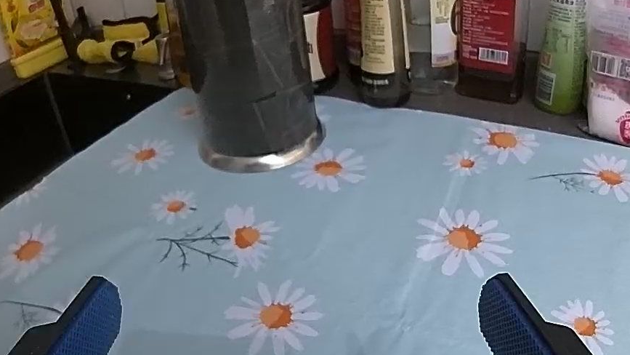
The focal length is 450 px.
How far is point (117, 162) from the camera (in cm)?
42.7
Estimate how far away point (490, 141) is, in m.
0.378
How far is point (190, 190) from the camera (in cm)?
37.2
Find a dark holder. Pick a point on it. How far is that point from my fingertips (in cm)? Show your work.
Where the fingertips would meet: at (297, 277), depth ≈ 12.9 cm
Dark holder: at (255, 71), depth ≈ 34.5 cm
Forward = object depth - fingertip depth = 34.5 - 12.9 = 21.6 cm
Right of the fingertips ≈ -3.1 cm
Down from the fingertips ≈ -10.1 cm
Distance = sqrt(forward^2 + right^2 + down^2) = sqrt(21.6^2 + (-3.1)^2 + (-10.1)^2) = 24.0 cm
